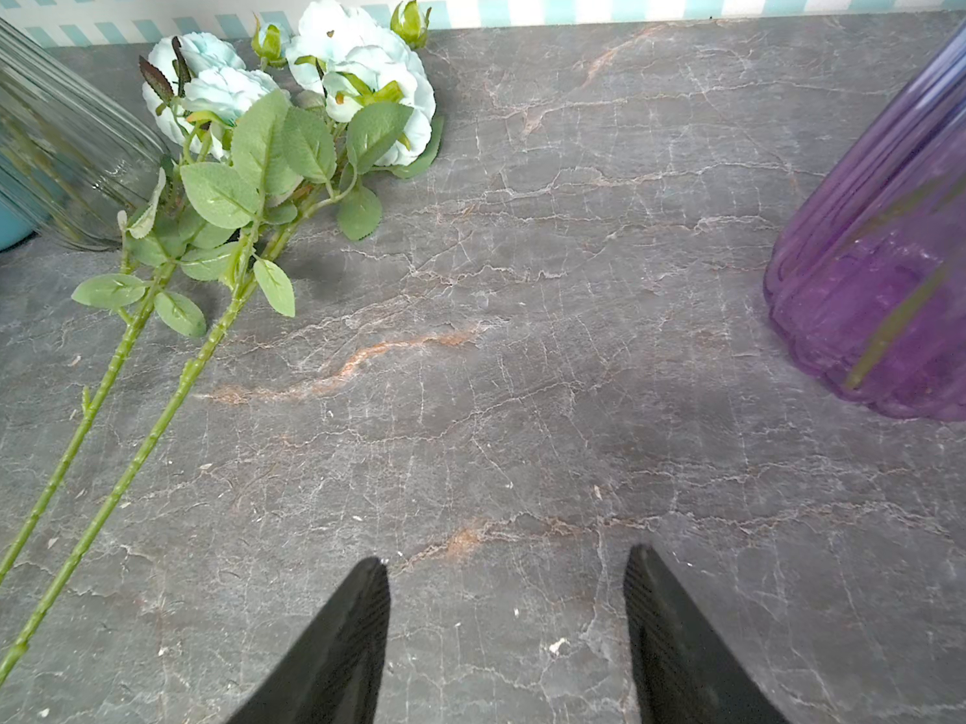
Q: Placing cropped thumbnails of the purple-blue vase near 948,279 and the green stem near 91,409 side by side in their original left-to-right order, which would be at the left end, the green stem near 91,409 or the purple-blue vase near 948,279?
A: the green stem
Q: If you covered the half of the photo that doesn't show the purple-blue vase near 948,279, which half would stay visible, left or right?
A: right
Q: With +z pointing forward from the camera, does the green stem near 91,409 have the lesser z coordinate compared with the purple-blue vase near 948,279?
A: no
Q: If you scatter-plot the objects' pixel coordinates on matplotlib's default y-up axes without inverting them, which of the green stem near 91,409 or the purple-blue vase near 948,279 is plotted lower?
A: the purple-blue vase
Q: With focus locked on the purple-blue vase near 948,279, does the green stem near 91,409 sit in front of the focus or behind the focus?
A: behind the focus
